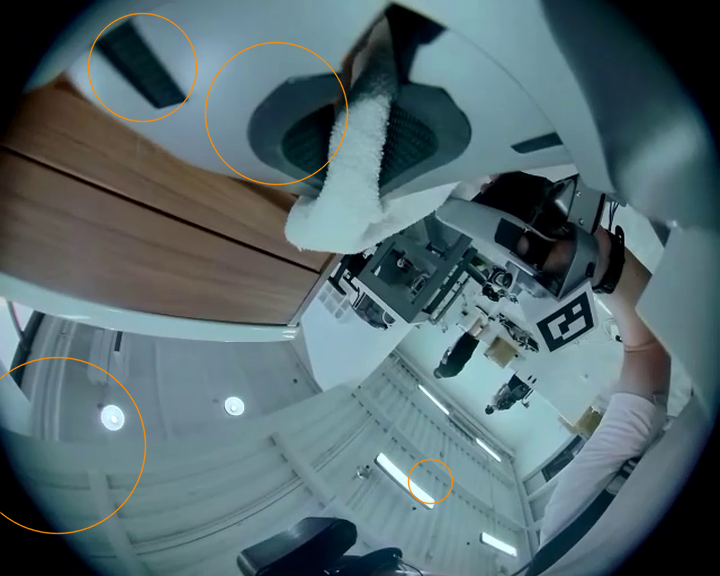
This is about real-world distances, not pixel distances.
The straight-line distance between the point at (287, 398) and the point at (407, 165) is 689 cm.
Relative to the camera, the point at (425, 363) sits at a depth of 529 cm.
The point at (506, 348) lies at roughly 397 cm from the camera.
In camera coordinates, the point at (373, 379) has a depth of 429 cm.
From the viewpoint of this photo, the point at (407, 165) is 7 cm away.
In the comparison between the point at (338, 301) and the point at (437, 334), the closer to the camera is the point at (338, 301).
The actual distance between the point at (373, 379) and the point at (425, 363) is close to 217 cm.
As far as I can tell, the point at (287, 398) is 511 cm from the camera.
